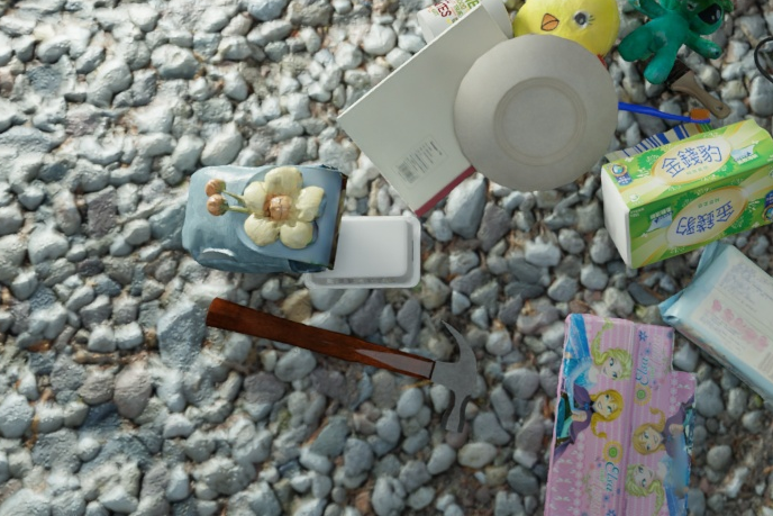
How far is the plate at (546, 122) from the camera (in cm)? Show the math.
Edges: (453, 112), (618, 112)
Real size across the view ≈ 18.6 cm
Size in the image = 618 - 453 = 165 px
Focal length ≈ 1030 px
Depth = focal length * real size / size in the image = 1030 * 18.6 / 165 = 116.1 cm
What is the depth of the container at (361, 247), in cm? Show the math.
Edges: (303, 275), (421, 274)
Real size across the view ≈ 13.0 cm
Size in the image = sqrt((421 - 303)^2 + (275 - 274)^2) = 118 px
Depth = focal length * real size / size in the image = 1030 * 13.0 / 118 = 113.5 cm
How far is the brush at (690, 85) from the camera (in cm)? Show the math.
Edges: (670, 72), (727, 115)
Real size across the view ≈ 8.5 cm
Size in the image = sqrt((727 - 670)^2 + (115 - 72)^2) = 71 px
Depth = focal length * real size / size in the image = 1030 * 8.5 / 71 = 123.3 cm
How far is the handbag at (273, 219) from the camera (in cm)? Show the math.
Edges: (183, 221), (340, 221)
Real size across the view ≈ 16.5 cm
Size in the image = 340 - 183 = 157 px
Depth = focal length * real size / size in the image = 1030 * 16.5 / 157 = 108.2 cm
